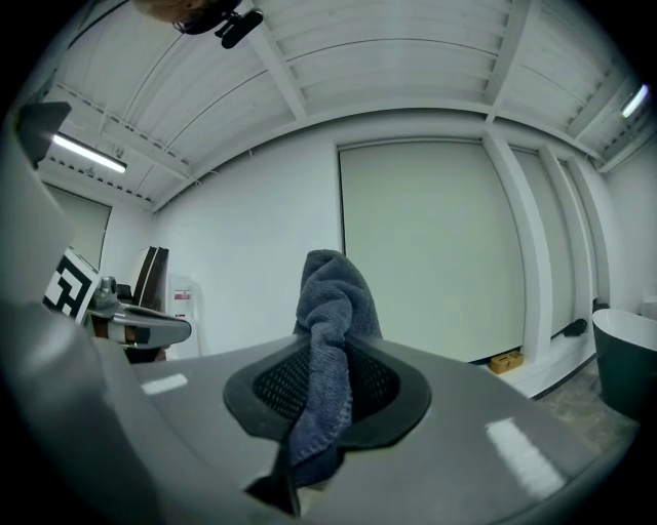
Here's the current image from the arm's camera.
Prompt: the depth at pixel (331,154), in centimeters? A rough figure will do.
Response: 115

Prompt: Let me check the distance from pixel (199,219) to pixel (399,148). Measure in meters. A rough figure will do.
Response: 2.29

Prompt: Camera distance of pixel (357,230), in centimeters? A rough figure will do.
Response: 114

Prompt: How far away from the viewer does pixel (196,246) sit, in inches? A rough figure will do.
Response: 56

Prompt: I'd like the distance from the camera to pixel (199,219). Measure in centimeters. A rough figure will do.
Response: 147

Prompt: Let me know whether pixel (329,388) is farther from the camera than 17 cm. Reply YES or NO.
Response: NO

